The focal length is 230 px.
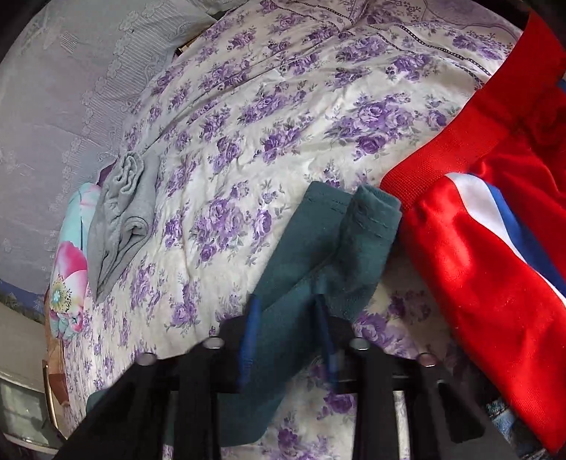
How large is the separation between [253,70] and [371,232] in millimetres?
335

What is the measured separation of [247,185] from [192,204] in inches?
3.20

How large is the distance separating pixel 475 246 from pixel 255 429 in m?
0.161

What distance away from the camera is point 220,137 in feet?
0.861

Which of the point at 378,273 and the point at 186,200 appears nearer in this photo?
the point at 378,273

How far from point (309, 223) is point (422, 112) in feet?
0.422

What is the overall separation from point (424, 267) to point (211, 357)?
92 millimetres

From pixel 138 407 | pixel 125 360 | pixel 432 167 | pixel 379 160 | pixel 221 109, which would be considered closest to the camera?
pixel 138 407

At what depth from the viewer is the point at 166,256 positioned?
0.238 meters

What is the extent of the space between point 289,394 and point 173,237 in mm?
212

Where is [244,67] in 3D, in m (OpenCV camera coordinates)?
(-0.065, -0.272, 0.305)

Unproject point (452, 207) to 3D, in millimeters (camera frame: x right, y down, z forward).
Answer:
(77, -12, 82)

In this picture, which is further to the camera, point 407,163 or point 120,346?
point 120,346

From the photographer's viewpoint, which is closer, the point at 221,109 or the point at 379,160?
the point at 379,160

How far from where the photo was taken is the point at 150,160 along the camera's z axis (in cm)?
35.3

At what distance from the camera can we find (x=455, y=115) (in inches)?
4.71

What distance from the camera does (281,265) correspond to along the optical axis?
145mm

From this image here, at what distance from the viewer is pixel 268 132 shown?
0.216 m

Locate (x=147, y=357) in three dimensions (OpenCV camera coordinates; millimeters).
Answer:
(-51, 47, 64)

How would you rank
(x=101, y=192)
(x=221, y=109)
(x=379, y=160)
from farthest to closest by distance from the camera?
(x=101, y=192) > (x=221, y=109) > (x=379, y=160)

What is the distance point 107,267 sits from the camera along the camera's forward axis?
0.301 metres

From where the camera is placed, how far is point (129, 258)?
29.5cm

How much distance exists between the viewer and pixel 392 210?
0.302ft
